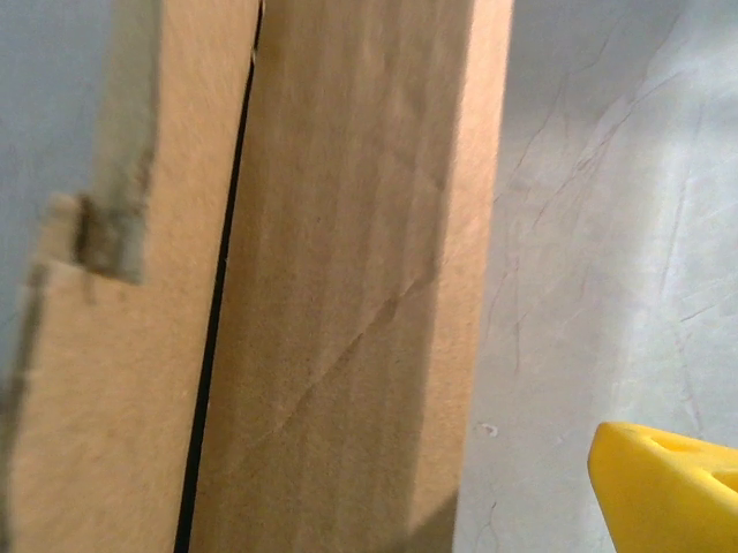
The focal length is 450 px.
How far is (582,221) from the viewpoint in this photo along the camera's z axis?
23.4 cm

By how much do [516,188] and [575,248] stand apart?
0.144 ft

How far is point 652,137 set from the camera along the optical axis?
23.1 cm

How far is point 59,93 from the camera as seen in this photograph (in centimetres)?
27.1

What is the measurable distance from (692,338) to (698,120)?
0.365ft

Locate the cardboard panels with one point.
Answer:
(347, 289)

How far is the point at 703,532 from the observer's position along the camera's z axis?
0.211ft

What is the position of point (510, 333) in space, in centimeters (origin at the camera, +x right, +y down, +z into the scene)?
(7.7, 2.9, 23.5)

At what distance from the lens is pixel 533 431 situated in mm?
232

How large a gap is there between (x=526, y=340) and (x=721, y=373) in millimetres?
95

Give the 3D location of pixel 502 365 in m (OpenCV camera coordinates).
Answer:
(0.073, 0.046, 0.235)

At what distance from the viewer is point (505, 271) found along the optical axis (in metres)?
0.24

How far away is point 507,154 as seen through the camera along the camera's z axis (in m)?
0.24

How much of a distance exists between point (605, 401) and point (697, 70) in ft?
0.58

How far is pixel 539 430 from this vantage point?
232 millimetres
